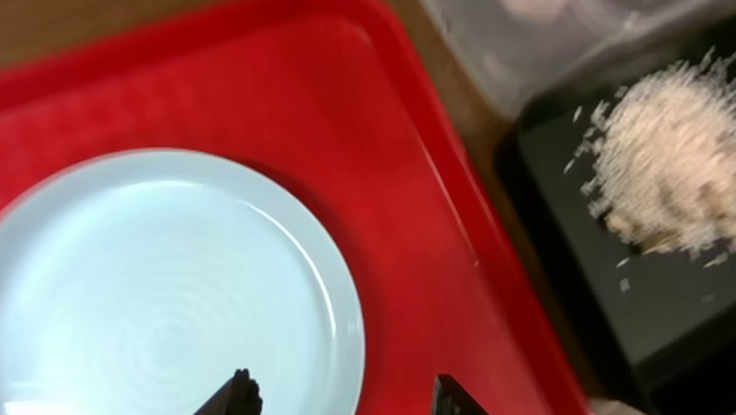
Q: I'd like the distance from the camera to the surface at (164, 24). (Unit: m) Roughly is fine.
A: 0.25 metres.
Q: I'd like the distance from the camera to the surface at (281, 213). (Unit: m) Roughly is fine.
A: 0.25 metres.
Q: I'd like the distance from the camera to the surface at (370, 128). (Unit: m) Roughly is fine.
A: 0.27 metres.
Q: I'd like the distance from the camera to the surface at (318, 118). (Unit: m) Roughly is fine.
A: 0.27 metres.
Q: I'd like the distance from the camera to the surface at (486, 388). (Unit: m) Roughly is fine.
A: 0.25 metres.
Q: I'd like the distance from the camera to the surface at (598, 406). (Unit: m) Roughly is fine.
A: 0.27 metres.
